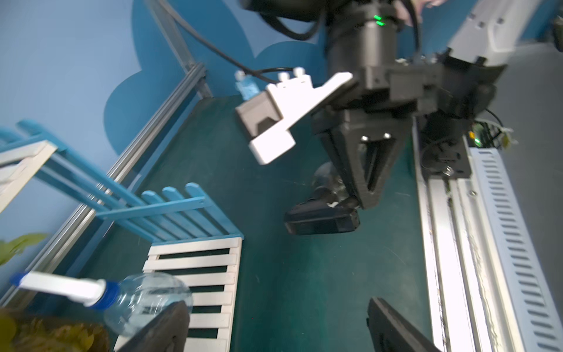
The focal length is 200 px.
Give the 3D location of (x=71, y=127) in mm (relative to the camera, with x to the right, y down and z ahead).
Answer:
(-475, -119, 450)

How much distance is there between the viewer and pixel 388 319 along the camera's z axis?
0.242ft

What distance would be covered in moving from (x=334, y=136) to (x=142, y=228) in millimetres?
381

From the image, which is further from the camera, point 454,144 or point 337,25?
point 454,144

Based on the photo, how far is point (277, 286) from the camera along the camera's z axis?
32.3 centimetres

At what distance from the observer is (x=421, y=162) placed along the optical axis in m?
0.34

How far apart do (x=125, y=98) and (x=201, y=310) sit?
54.7cm

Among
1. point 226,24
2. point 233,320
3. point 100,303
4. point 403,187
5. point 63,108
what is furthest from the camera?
point 226,24

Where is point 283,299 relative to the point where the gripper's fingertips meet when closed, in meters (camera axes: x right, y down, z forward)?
(0.008, 0.123, 0.216)

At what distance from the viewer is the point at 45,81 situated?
0.40 metres

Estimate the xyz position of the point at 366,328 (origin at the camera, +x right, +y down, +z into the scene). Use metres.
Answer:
(0.121, 0.188, 0.271)

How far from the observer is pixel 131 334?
244 mm

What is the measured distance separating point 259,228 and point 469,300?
32.1 cm

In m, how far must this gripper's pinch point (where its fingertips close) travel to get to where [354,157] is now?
0.11

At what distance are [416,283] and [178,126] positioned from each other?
0.72 meters

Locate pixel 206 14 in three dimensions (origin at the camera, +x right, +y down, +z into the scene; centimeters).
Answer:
(-20.9, -45.4, 56.8)

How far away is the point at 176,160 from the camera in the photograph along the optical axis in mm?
564

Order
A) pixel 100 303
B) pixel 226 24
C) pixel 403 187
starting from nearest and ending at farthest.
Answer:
pixel 100 303 < pixel 403 187 < pixel 226 24

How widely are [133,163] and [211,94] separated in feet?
1.21

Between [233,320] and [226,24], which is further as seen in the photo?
[226,24]

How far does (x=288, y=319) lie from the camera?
296mm

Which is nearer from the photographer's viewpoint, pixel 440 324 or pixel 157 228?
pixel 440 324

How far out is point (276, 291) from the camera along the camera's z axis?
320 mm

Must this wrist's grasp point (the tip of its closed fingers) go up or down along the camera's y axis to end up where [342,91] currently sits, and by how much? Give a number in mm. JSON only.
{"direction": "up", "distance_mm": 113}

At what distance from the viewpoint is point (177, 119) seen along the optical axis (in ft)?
2.13

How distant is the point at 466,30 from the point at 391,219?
265 millimetres

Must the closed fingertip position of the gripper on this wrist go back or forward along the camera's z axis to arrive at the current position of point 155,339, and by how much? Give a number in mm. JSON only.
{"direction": "back", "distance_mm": 27}
